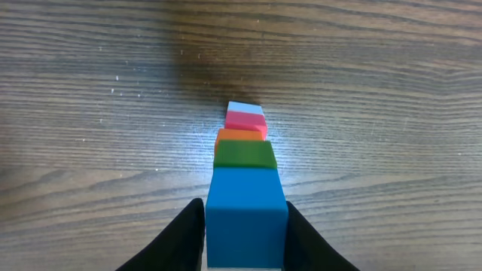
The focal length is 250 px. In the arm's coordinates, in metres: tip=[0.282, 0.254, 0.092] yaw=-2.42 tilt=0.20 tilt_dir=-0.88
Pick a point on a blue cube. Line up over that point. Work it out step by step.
Blue cube: at (246, 208)
Spot straight below the gripper: (240, 213)
Gap right in the image ≈ 0.003 m
Gap up in the image ≈ 0.015 m
Image right, in the arm's axes = (cos(yaw), sin(yaw)) = (cos(-2.42), sin(-2.42)) = (-0.751, -0.661)
Image up, in the arm's axes = (-sin(yaw), cos(yaw)) = (0.661, -0.751)
Move = gap right * image right + gap up * image up = 0.003 * (-0.751, -0.661) + 0.015 * (0.661, -0.751) = (0.008, -0.013) m
New position = tip + move = (0.282, 0.254) + (0.008, -0.013) = (0.290, 0.241) m
Length of the move = sqrt(0.008^2 + (-0.013)^2) = 0.015 m
Lined up already (within 0.02 m)? 0.015 < 0.02, so yes
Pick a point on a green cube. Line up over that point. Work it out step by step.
Green cube: at (242, 153)
Spot straight below the gripper: (240, 213)
Gap right in the image ≈ 0.000 m
Gap up in the image ≈ 0.020 m
Image right, in the arm's axes = (cos(yaw), sin(yaw)) = (cos(-2.42), sin(-2.42)) = (-0.751, -0.661)
Image up, in the arm's axes = (-sin(yaw), cos(yaw)) = (0.661, -0.751)
Move = gap right * image right + gap up * image up = 0.000 * (-0.751, -0.661) + 0.020 * (0.661, -0.751) = (0.013, -0.015) m
New position = tip + move = (0.282, 0.254) + (0.013, -0.015) = (0.295, 0.239) m
Length of the move = sqrt(0.013^2 + (-0.015)^2) = 0.01985 m
Lined up already (within 0.02 m)? 0.01985 < 0.02, so yes
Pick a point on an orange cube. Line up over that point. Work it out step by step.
Orange cube: at (227, 134)
Spot straight below the gripper: (240, 213)
Gap right in the image ≈ -0.008 m
Gap up in the image ≈ 0.021 m
Image right, in the arm's axes = (cos(yaw), sin(yaw)) = (cos(-2.42), sin(-2.42)) = (-0.751, -0.661)
Image up, in the arm's axes = (-sin(yaw), cos(yaw)) = (0.661, -0.751)
Move = gap right * image right + gap up * image up = -0.008 * (-0.751, -0.661) + 0.021 * (0.661, -0.751) = (0.020, -0.010) m
New position = tip + move = (0.282, 0.254) + (0.020, -0.010) = (0.302, 0.244) m
Length of the move = sqrt(0.020^2 + (-0.010)^2) = 0.022 m
Lined up already (within 0.02 m)? 0.022 >= 0.02, so no
